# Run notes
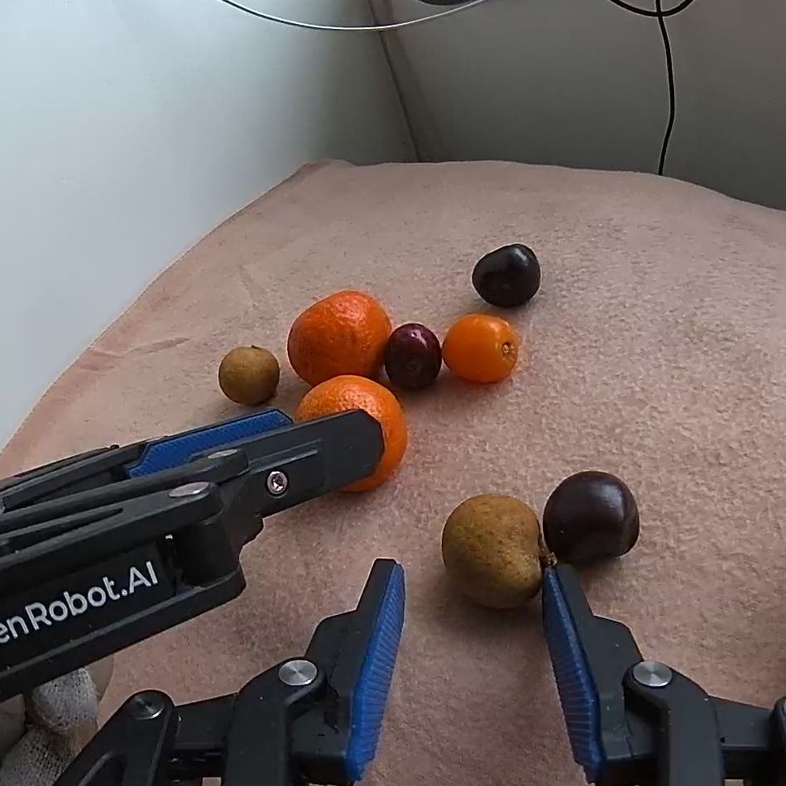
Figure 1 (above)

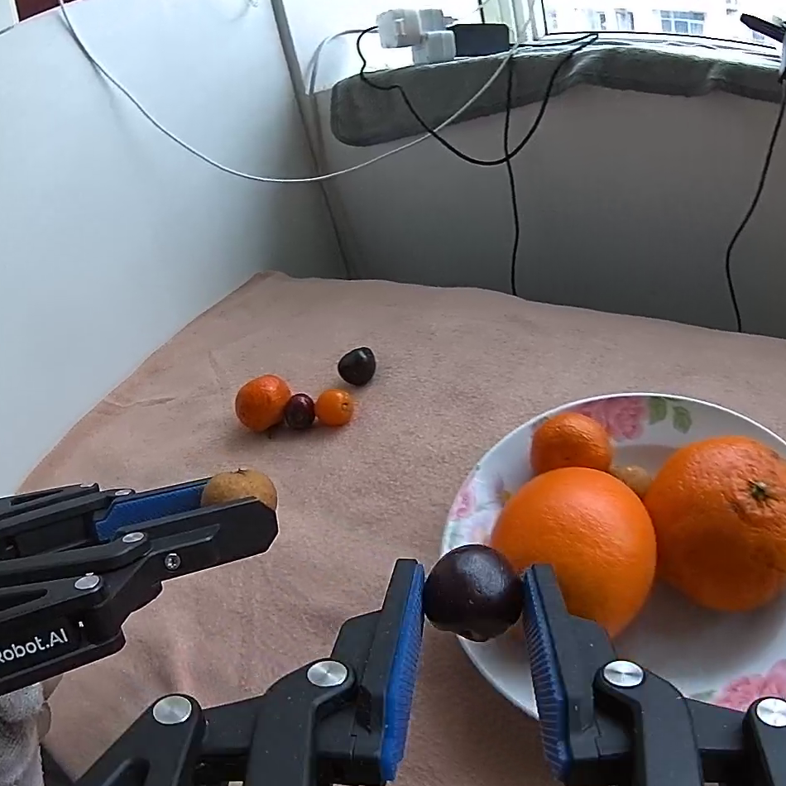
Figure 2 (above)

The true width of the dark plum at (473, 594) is 2.4 cm.
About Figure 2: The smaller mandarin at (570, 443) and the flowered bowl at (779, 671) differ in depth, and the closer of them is the flowered bowl.
